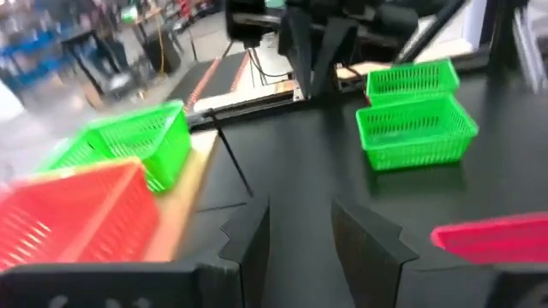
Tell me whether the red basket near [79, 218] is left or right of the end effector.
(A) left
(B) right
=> A
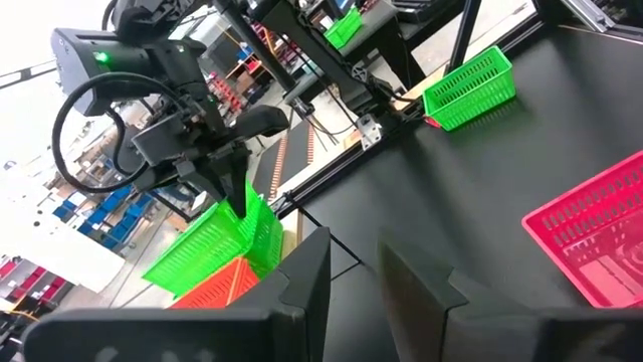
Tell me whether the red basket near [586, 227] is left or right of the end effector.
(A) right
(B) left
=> A
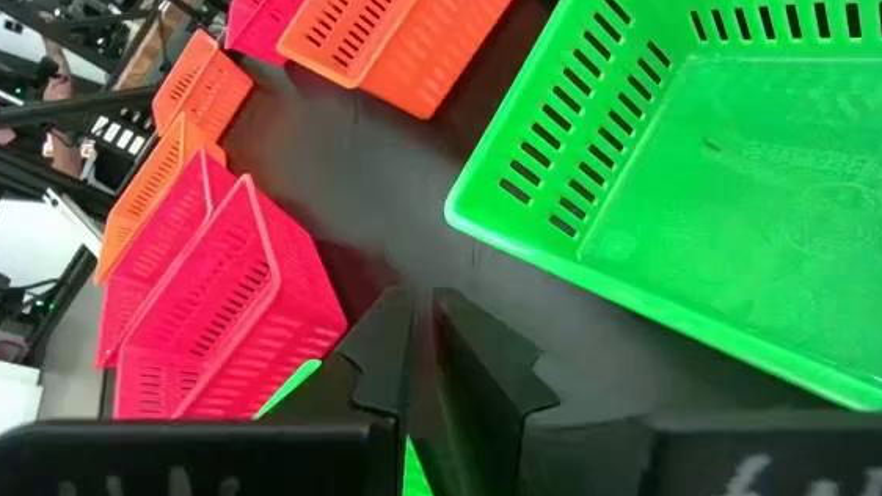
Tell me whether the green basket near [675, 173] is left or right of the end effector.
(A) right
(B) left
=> A
